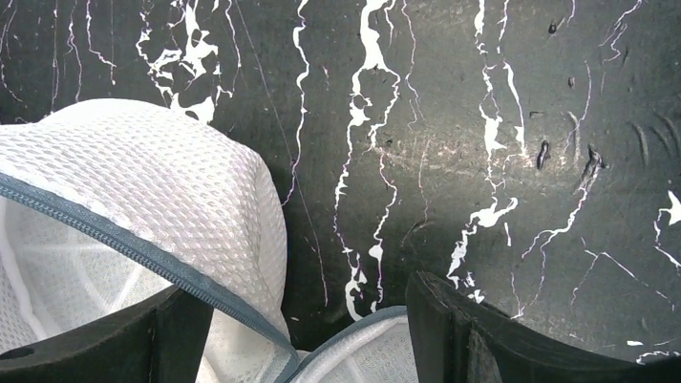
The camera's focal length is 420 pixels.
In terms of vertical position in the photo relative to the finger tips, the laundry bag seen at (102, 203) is further up.
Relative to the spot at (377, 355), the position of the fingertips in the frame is higher.
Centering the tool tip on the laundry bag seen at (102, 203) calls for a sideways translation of 0.05 meters left.
